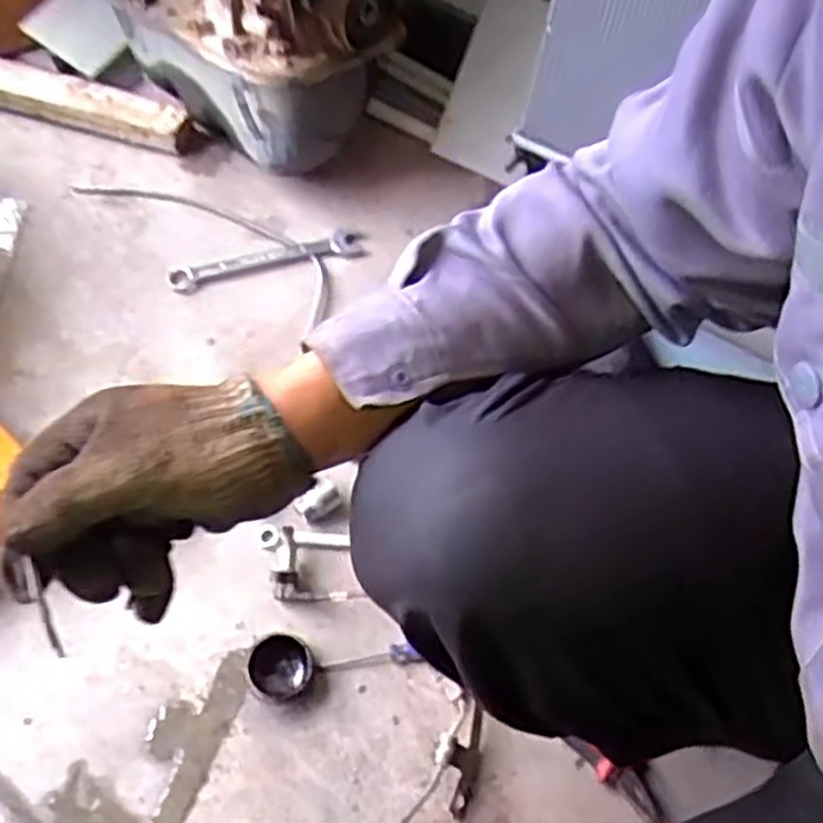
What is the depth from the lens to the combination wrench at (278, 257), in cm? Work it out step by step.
Edge pixels: (168, 282), (363, 240)
True size across the view: about 22.0 cm
Size in the image = sqrt((363 - 168)^2 + (282 - 240)^2) = 199 px
Focal length: about 850 px
Distance from the camera = focal length * true size / size in the image = 850 * 22.0 / 199 = 94.0 cm
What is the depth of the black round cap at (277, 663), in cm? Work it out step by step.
Edge pixels: (246, 667), (316, 667)
True size across the view: about 5.8 cm
Size in the image = 316 - 246 = 70 px
Distance from the camera = focal length * true size / size in the image = 850 * 5.8 / 70 = 70.4 cm
